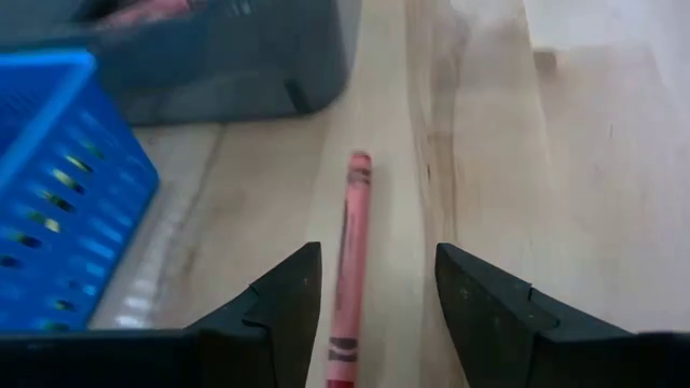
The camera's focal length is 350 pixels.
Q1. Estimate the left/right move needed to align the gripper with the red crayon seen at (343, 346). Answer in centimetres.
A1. 1.1 centimetres left.

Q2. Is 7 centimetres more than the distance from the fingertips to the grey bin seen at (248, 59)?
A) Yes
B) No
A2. B

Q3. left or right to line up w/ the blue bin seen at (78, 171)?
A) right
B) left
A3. B

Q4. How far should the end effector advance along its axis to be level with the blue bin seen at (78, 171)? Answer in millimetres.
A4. 14 millimetres.

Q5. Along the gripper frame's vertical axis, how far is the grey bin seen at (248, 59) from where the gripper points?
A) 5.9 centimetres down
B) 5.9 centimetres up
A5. B

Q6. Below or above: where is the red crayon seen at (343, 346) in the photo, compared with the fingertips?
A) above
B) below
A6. B

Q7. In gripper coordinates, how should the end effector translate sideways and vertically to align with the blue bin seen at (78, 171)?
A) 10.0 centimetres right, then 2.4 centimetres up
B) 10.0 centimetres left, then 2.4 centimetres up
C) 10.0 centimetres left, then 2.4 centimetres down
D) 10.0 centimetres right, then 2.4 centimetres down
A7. B

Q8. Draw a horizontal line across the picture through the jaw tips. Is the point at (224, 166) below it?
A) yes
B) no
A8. B

